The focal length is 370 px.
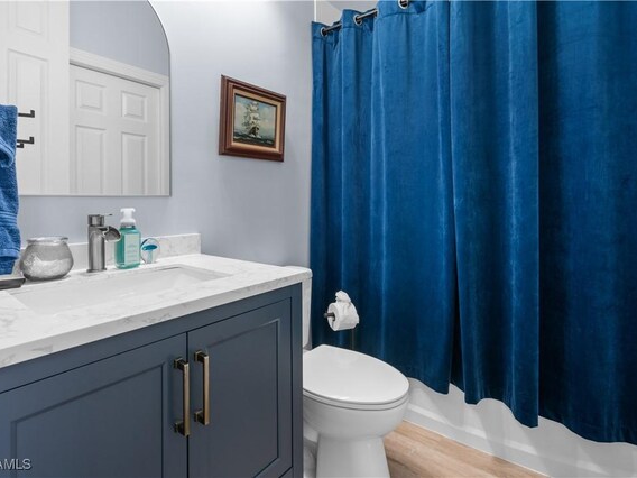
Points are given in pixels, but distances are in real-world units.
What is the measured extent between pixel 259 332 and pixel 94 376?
0.39 metres

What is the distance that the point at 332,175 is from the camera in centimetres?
205

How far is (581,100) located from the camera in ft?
4.37

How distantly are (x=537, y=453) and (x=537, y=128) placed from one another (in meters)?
1.28

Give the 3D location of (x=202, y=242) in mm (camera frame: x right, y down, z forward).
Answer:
(-474, 16, 1516)

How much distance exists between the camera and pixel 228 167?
5.30 ft

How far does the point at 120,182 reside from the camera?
1.24 meters

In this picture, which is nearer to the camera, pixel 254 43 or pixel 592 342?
pixel 592 342

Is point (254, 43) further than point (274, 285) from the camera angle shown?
Yes

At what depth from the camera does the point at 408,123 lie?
172 centimetres

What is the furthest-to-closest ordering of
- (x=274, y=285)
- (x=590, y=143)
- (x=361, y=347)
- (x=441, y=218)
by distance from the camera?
(x=361, y=347)
(x=441, y=218)
(x=590, y=143)
(x=274, y=285)

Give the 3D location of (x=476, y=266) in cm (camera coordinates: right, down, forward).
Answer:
(63, 11, 151)

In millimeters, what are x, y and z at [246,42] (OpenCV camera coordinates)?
(-322, -877, 1657)

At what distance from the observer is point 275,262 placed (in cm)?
189

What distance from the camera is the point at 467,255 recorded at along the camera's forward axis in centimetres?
151

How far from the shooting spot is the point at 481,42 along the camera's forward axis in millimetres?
1514

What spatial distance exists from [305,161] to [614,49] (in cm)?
134

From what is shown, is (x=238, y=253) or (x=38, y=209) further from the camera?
(x=238, y=253)

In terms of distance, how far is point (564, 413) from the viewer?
4.65ft

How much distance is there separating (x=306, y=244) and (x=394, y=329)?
664 millimetres

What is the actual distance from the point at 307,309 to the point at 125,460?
3.63 ft

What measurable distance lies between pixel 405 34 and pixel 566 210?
1.02 metres

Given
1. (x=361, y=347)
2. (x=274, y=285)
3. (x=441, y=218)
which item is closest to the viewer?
(x=274, y=285)
